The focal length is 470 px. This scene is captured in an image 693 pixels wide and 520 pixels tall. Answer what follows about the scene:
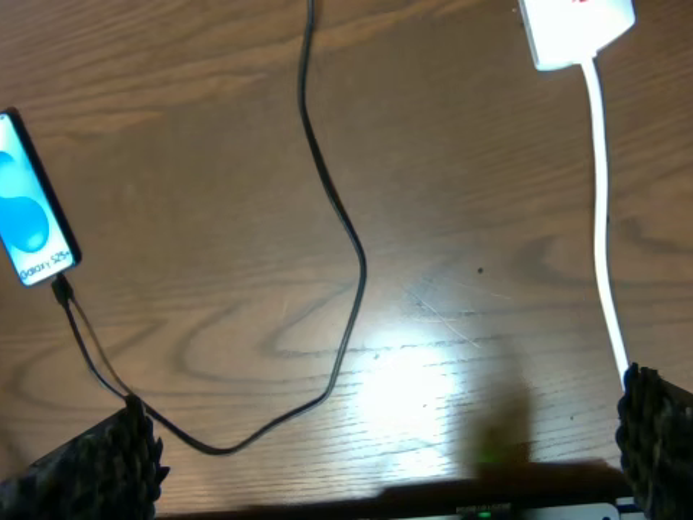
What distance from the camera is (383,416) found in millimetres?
407

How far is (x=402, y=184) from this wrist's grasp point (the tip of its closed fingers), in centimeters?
29.5

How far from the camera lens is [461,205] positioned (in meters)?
0.362

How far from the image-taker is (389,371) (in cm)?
39.9

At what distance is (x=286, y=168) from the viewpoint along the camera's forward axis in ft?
1.296

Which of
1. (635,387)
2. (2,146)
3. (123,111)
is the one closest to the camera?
(635,387)

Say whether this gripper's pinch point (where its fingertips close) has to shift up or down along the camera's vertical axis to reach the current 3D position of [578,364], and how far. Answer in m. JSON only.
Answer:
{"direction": "down", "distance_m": 0.048}

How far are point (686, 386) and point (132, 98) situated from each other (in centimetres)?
51.2

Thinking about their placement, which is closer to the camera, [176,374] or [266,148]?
[266,148]

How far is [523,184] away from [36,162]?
1.449 feet

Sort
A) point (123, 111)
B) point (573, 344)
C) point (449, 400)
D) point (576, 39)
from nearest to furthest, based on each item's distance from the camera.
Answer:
point (576, 39), point (573, 344), point (449, 400), point (123, 111)

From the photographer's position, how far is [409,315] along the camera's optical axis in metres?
0.387

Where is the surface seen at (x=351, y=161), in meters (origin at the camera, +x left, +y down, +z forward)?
(-0.005, -0.080, 0.379)

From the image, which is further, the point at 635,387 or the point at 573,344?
the point at 573,344

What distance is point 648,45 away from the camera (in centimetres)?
31.0

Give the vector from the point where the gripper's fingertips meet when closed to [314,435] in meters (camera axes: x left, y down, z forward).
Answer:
(0.034, 0.125, 0.334)

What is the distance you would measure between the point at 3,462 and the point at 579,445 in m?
0.597

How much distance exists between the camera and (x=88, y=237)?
1.505ft

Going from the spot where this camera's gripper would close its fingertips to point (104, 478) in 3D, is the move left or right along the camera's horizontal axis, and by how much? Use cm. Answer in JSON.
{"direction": "left", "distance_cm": 4.5}

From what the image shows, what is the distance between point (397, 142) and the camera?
367 mm

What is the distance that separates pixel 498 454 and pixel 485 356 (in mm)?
86

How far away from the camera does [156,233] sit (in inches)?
17.24

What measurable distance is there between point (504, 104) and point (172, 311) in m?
0.341

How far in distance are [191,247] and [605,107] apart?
35.6 centimetres

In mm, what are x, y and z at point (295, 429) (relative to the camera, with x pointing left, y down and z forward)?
(46, 155, 432)

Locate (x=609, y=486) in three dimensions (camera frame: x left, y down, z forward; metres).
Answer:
(-0.212, 0.182, 0.364)

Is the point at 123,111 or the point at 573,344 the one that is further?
the point at 123,111
